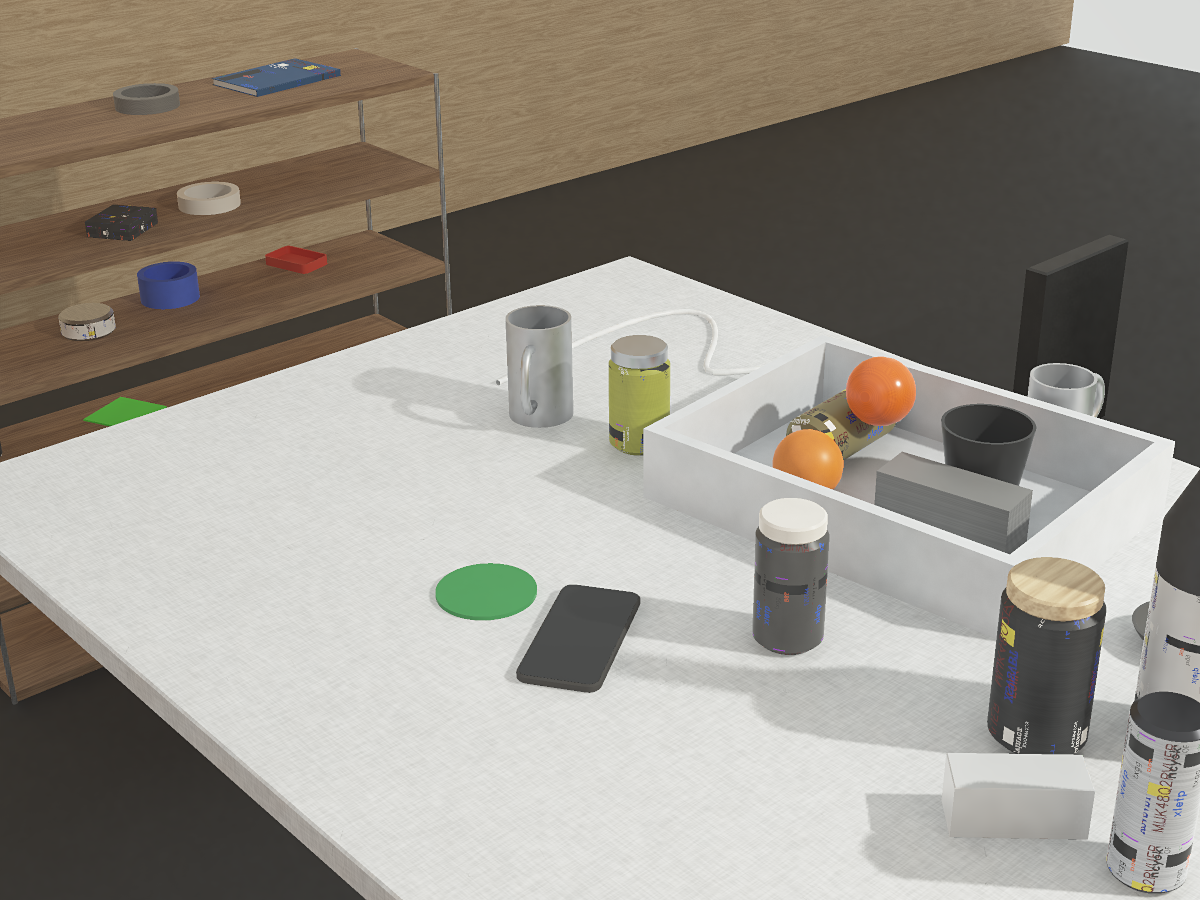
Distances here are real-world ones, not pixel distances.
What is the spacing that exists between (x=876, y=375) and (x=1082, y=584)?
448 millimetres

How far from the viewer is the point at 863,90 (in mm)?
5838

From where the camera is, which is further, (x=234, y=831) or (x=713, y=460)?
(x=234, y=831)

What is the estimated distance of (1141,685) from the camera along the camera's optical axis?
49.58 inches

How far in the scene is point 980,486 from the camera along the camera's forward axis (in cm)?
153.5

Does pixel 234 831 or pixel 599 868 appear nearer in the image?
pixel 599 868

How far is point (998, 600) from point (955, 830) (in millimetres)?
270

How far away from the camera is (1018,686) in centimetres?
124.1

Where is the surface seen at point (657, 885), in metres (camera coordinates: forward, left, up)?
(1.147, -0.039, -0.298)

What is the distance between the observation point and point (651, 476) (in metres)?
1.63

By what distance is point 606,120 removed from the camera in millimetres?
5097

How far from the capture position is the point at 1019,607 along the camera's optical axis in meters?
1.22

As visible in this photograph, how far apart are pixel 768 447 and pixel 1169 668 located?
1.917 ft

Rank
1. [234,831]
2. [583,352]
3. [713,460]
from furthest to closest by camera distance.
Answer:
[234,831]
[583,352]
[713,460]

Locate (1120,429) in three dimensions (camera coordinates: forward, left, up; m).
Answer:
(1.596, -0.496, 0.020)

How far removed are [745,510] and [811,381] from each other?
0.28 metres

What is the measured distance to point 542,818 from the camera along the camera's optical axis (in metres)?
1.21
